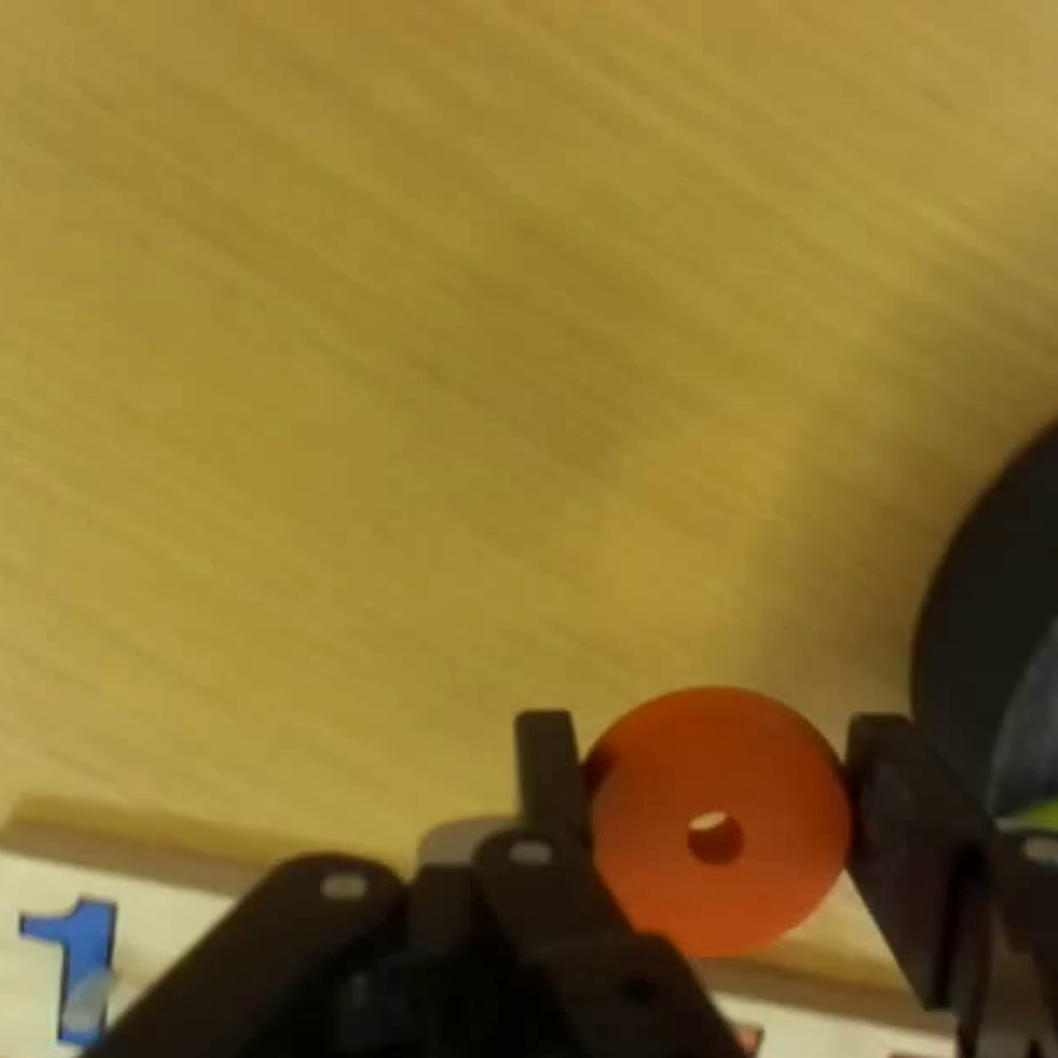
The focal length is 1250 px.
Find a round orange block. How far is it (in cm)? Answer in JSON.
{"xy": [664, 822], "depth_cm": 15.8}
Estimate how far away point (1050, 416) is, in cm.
20.6
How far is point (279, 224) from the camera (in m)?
0.20
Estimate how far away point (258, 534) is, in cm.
22.4
